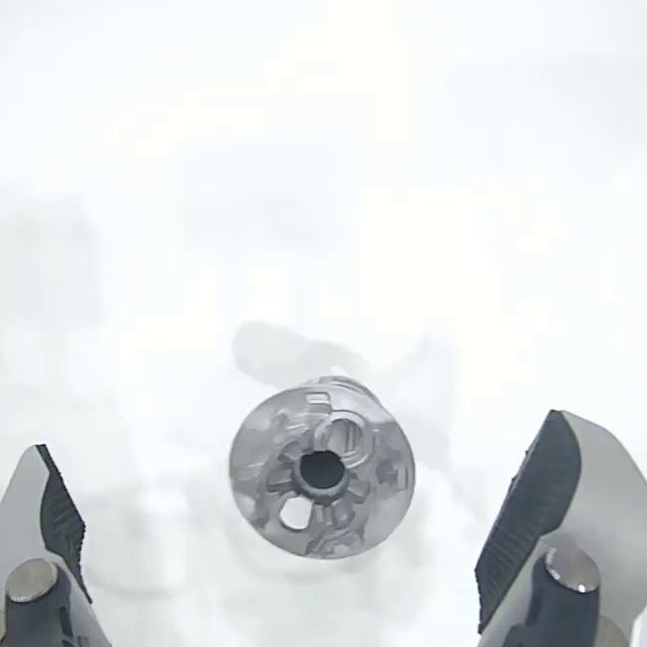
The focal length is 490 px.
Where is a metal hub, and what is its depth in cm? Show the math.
Pixel: (321, 481)
Endpoints: (242, 512), (402, 432)
Size in the image = sqrt((402 - 242)**2 + (512 - 432)**2) = 179 px
Actual size ~ 5.6 cm
Distance = focal length * actual size / size in the image = 490 * 5.6 / 179 = 15.3 cm
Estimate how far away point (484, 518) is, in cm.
20.5
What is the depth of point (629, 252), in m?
0.173
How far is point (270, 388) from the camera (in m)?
0.202
